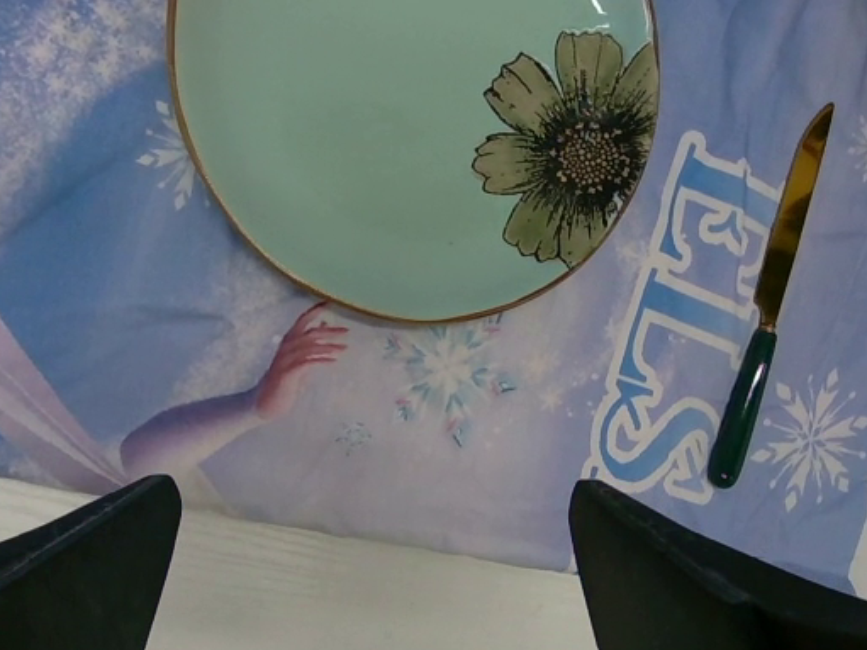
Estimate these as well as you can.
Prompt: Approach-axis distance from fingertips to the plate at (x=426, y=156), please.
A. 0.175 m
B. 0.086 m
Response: A.

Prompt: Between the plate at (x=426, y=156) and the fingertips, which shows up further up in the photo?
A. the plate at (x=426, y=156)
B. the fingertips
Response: A.

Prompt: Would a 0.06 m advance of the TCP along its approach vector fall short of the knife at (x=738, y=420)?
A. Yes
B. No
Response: A.

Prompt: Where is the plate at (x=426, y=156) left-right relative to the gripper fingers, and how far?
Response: right: 0.016 m

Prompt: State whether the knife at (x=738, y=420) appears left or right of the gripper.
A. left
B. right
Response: B.

